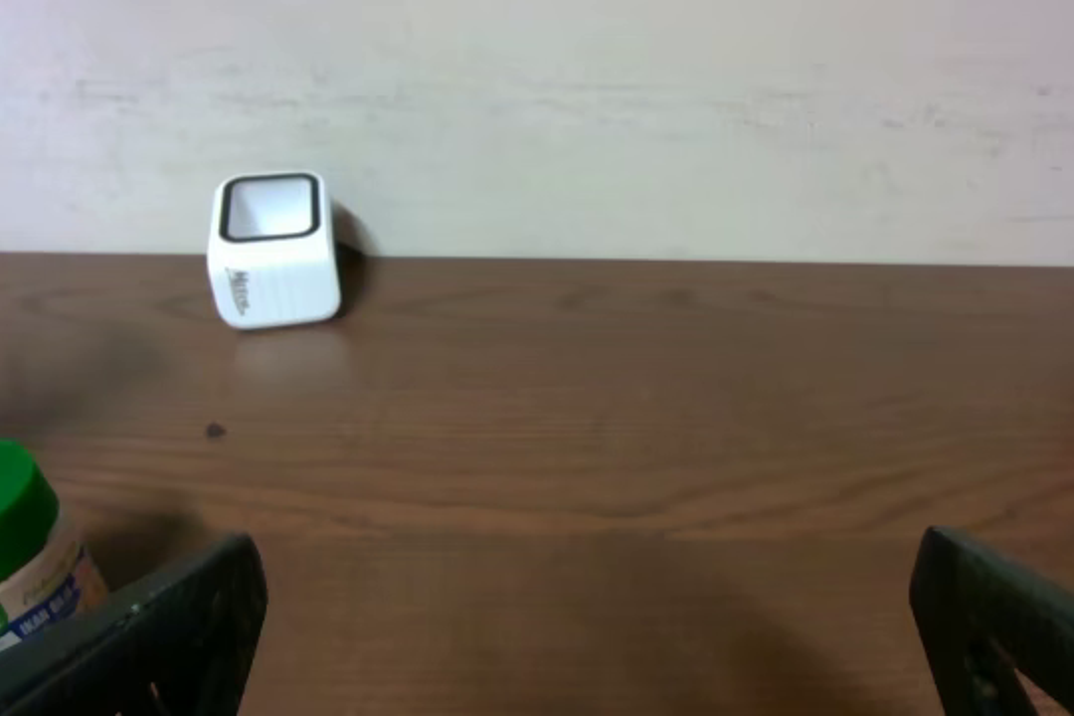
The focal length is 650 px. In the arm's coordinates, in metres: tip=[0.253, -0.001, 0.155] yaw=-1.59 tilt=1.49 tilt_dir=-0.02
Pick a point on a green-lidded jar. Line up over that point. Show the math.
Green-lidded jar: at (24, 579)
Going straight down, the gripper lands: below the image
Error right in the image ≈ -0.184 m
Error up in the image ≈ 0.079 m
Image right, in the arm's axes = (cos(yaw), sin(yaw)) = (cos(-1.59), sin(-1.59)) = (-0.019, -1.000)
Image up, in the arm's axes = (-sin(yaw), cos(yaw)) = (1.000, -0.019)
Move = error right × image right + error up × image up = -0.184 × (-0.019, -1.000) + 0.079 × (1.000, -0.019) = (0.082, 0.182) m
Target = tip + move = (0.253, -0.001) + (0.082, 0.182) = (0.335, 0.181) m
Length of the move = √(0.082² + 0.182²) = 0.200 m
Lined up already (within 0.02 m)? 0.200 ≥ 0.02, so no
